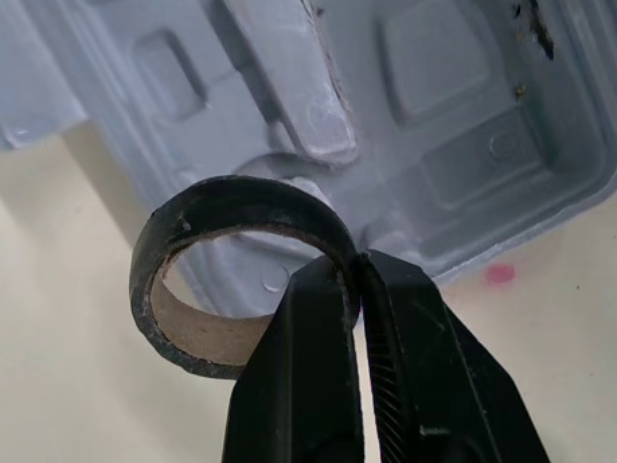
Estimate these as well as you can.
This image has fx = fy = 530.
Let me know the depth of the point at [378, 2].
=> about 13.1 cm
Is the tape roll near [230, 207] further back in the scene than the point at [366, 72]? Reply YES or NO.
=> NO
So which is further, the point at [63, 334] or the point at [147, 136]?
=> the point at [63, 334]
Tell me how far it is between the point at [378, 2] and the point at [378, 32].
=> about 0.8 cm
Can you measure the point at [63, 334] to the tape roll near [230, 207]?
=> about 9.6 cm
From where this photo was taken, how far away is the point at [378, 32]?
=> about 13.2 cm
